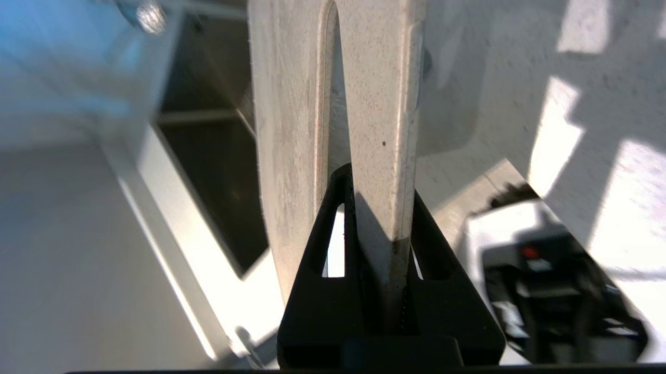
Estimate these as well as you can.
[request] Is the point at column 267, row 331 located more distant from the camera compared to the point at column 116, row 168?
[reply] nope
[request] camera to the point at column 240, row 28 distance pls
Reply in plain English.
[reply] 25.8 inches, roughly.
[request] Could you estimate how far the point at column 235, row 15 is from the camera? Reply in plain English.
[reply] Estimated at 24.4 inches.
